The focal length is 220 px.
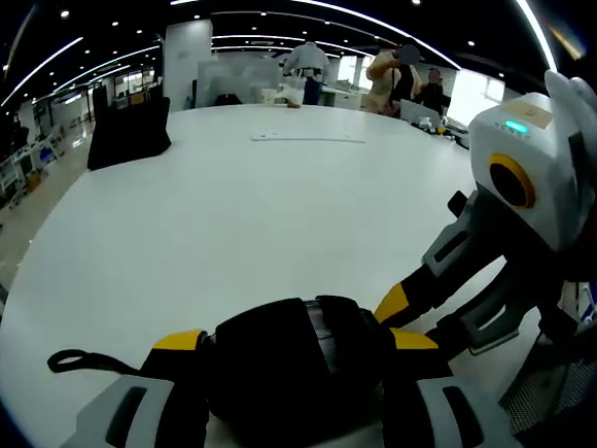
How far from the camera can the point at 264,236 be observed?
226 mm

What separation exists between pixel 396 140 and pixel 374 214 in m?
0.524

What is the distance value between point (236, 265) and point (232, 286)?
24 mm

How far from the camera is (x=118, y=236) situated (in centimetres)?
19.7

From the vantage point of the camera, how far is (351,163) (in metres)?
0.415

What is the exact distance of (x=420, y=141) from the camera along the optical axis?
73.7 centimetres

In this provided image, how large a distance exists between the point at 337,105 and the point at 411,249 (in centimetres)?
339.0

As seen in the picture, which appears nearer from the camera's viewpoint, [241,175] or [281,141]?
[241,175]

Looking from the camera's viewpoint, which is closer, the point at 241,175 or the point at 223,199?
the point at 223,199

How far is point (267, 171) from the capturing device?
0.345 metres

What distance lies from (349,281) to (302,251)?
0.055m

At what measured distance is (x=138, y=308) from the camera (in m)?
0.138

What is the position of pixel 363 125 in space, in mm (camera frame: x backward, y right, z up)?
(-762, 253, 388)

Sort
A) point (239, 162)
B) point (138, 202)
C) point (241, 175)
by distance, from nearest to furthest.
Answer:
1. point (138, 202)
2. point (241, 175)
3. point (239, 162)

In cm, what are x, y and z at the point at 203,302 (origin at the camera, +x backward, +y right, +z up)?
(-15.7, -7.8, -6.3)

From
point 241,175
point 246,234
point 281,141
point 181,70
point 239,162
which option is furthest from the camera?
point 181,70

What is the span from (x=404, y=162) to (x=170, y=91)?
492.7 centimetres

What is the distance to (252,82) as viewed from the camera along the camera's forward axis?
3.097 ft

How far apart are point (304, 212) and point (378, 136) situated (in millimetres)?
534

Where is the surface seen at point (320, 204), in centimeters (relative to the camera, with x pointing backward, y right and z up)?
(-28.5, 2.9, 2.6)

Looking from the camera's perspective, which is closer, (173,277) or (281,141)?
(173,277)

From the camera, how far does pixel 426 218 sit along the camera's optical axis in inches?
11.42

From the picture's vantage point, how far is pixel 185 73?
10.809ft
